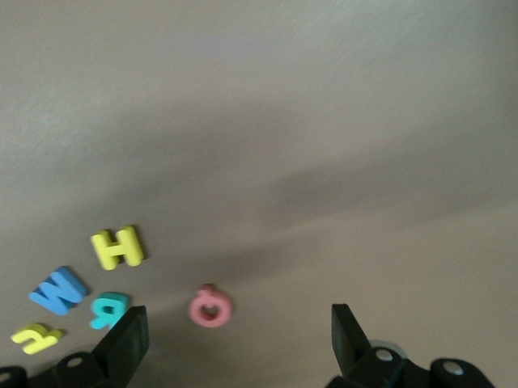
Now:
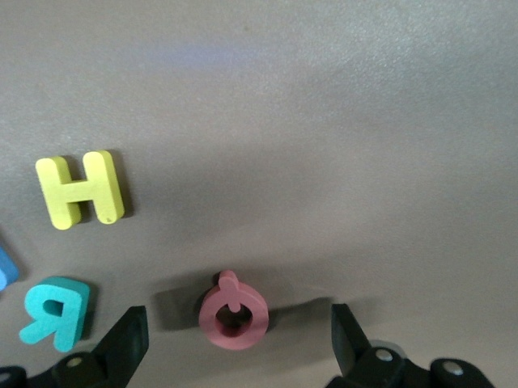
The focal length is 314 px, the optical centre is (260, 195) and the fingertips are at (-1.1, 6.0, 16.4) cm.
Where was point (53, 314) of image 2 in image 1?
[109, 313]
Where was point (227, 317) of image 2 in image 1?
[207, 310]
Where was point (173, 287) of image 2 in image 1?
[174, 294]
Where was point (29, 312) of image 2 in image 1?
[94, 312]
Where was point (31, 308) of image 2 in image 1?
[96, 310]
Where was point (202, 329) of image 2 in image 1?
[191, 317]
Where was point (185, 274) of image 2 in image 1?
[181, 286]
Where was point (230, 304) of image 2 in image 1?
[207, 304]
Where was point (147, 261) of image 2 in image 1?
[158, 282]
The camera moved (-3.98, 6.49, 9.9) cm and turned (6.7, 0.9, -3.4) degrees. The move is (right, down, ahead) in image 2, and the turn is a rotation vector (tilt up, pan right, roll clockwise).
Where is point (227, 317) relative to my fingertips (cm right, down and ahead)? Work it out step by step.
Match in image 1: (207, 310)
Lens distortion: small
Corrected for the turn = (207, 310) rotated by (-6.7, -0.9, 3.4) degrees = (191, 350)
Parallax in x = 191 - 227 = -36 px
Pixels from centre = 191 - 260 = -69 px
Depth = (focal length · move right - pixels from centre · move ahead) / parallax = (314 · (-3.98) - (-69) · 9.9) / (-36) = (-1249.72 - (-683.1)) / (-36) = -566.62 / (-36) = 15.7 cm
Right of the camera = (x - centre x) · depth / focal length = (227 - 260) · 15.7 / 314 = -1.7 cm
Down from the camera = (y - centre y) · depth / focal length = (317 - 195) · 15.7 / 314 = 6.1 cm
From the fingertips = (right, down, depth) - fingertips = (-1.7, 6.1, 15.7) - (-1.1, 6.0, 16.4) = (-0.6, 0.1, -0.7) cm
Would closing now pinch that exact spot? yes
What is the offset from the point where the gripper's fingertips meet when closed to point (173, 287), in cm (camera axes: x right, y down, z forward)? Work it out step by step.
Match in image 1: (174, 294)
Lens distortion: small
Corrected for the turn = (174, 294) rotated by (-6.7, -0.9, 3.4) degrees = (158, 331)
Parallax in y = 331 - 287 = 44 px
Pixels from centre = 331 - 195 = 136 px
Depth = (focal length · move down - pixels from centre · move ahead) / parallax = (314 · 6.49 - 136 · 9.9) / 44 = (2037.86 - 1346.4) / 44 = 691.46 / 44 = 15.7 cm
Right of the camera = (x - centre x) · depth / focal length = (173 - 260) · 15.7 / 314 = -4.3 cm
Down from the camera = (y - centre y) · depth / focal length = (287 - 195) · 15.7 / 314 = 4.6 cm
From the fingertips = (right, down, depth) - fingertips = (-4.3, 4.6, 15.7) - (-1.1, 6.0, 16.4) = (-3.2, -1.4, -0.7) cm
Would closing now pinch that exact spot? maybe
